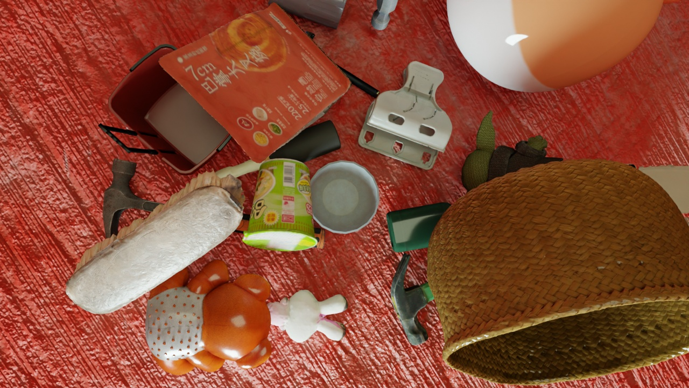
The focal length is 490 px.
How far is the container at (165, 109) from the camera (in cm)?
62.7
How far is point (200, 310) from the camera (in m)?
0.642
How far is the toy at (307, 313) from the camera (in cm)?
72.6
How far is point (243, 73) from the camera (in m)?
0.590
